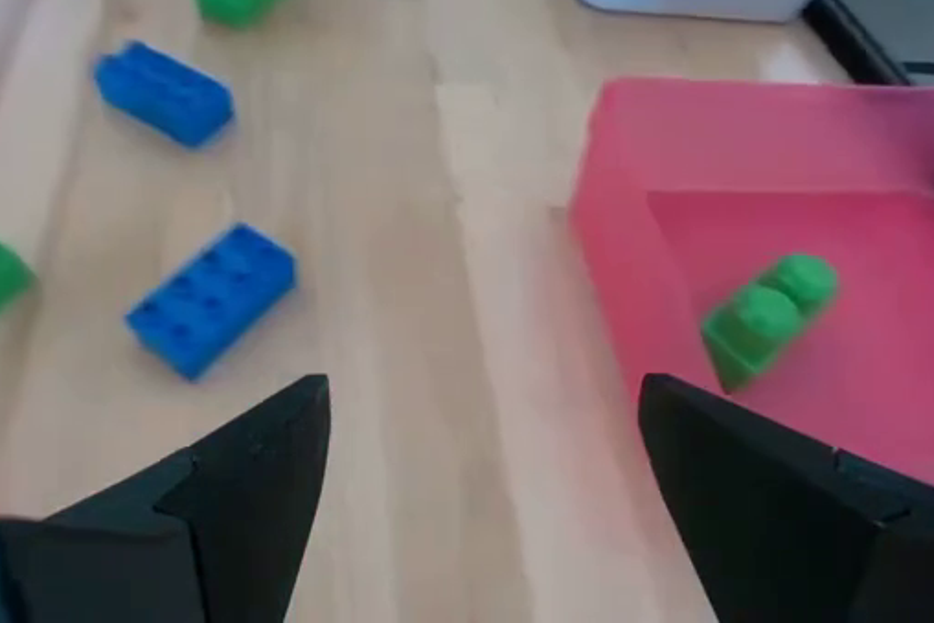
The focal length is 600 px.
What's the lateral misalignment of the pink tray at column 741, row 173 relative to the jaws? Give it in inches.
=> 6.1 inches right
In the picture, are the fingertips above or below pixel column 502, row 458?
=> Above
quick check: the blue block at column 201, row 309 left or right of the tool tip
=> Left
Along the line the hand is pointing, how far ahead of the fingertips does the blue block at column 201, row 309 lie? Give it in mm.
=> Approximately 113 millimetres
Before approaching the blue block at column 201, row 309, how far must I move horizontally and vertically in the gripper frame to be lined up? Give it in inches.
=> 3.8 inches left, 1.1 inches down
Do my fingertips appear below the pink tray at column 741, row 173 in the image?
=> Yes
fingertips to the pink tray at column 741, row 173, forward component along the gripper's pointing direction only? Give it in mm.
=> Approximately 220 millimetres
